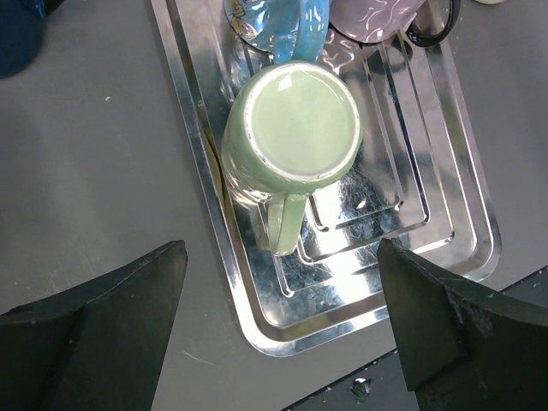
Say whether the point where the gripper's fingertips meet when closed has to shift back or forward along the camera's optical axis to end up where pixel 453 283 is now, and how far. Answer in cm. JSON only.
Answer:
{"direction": "back", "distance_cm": 5.7}

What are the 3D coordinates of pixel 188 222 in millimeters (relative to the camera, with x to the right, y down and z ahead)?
(-71, 13, 266)

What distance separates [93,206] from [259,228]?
128mm

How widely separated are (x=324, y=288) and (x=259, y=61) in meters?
0.202

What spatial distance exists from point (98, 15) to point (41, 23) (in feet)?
0.129

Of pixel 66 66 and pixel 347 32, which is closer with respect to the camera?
pixel 66 66

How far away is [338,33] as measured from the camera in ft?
0.990

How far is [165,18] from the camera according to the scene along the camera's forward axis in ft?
0.863

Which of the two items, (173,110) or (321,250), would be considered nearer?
(173,110)

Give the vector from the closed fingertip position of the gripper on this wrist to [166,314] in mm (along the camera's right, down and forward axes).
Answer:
(-43, 22, -24)

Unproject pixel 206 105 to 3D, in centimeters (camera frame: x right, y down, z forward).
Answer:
(-5.8, -8.2, 27.2)

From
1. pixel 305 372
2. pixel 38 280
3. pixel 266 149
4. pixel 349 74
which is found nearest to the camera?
pixel 266 149

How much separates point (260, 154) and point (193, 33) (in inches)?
5.97

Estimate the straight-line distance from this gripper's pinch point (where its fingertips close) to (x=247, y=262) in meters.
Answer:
0.130

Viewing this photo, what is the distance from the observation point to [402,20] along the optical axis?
282 mm

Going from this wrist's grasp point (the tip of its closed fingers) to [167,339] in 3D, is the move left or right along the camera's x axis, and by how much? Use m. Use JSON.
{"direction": "left", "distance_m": 0.043}

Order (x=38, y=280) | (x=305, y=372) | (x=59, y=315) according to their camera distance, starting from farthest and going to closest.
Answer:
(x=305, y=372)
(x=38, y=280)
(x=59, y=315)

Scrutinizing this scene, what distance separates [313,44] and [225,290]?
0.191 m

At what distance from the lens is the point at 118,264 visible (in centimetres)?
25.3

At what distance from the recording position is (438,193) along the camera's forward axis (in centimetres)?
31.8

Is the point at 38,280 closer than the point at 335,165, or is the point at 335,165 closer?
the point at 335,165

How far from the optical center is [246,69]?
0.923 feet

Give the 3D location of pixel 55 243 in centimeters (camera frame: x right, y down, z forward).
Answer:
(-16.4, 2.8, 24.4)

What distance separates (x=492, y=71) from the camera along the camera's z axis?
1.115ft

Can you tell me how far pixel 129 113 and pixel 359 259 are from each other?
225mm

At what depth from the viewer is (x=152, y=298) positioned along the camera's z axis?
112 mm

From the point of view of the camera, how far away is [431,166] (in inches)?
12.49
